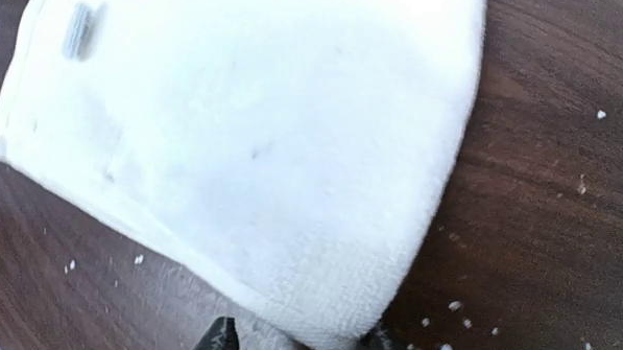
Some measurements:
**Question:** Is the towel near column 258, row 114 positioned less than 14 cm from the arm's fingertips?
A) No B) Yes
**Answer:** B

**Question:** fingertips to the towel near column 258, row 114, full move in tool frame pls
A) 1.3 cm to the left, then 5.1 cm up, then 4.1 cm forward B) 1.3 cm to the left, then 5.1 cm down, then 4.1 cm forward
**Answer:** A

